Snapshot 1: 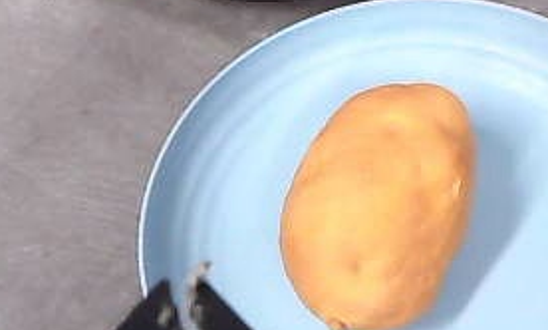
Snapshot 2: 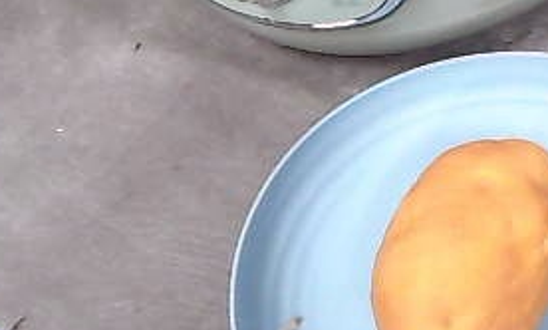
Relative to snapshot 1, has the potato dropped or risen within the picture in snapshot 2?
Dropped

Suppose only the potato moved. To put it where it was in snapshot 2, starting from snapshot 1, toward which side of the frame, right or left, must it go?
Right

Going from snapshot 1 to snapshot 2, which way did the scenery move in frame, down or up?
Down

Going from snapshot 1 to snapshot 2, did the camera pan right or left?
Left

